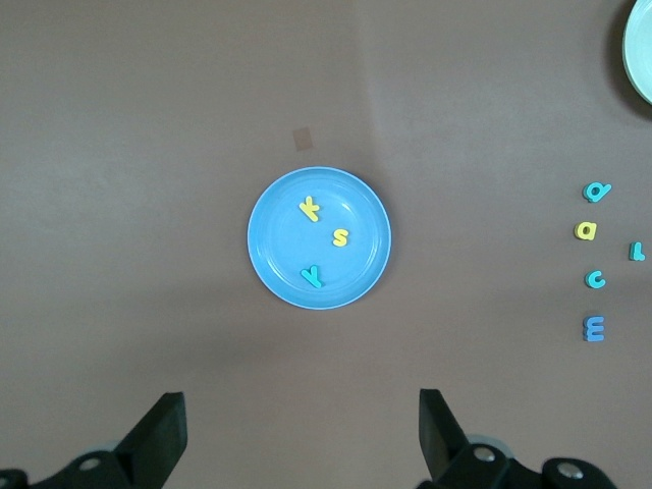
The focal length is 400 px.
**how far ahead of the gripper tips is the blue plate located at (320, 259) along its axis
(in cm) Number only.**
40.3

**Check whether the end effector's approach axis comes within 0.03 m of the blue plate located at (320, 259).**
Yes.

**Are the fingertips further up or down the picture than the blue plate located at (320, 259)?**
Down.

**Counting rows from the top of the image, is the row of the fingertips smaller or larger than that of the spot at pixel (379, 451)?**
Smaller.

